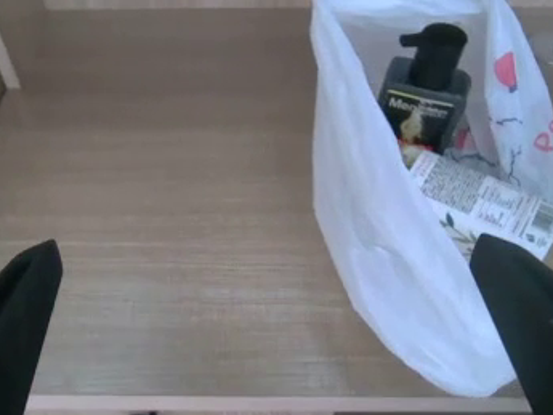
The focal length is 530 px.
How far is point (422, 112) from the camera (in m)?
0.41
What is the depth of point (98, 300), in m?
0.41
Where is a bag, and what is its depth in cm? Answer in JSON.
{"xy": [401, 266], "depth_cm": 30.7}
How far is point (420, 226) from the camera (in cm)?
29.6
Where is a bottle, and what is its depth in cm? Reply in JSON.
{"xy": [423, 95], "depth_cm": 39.5}
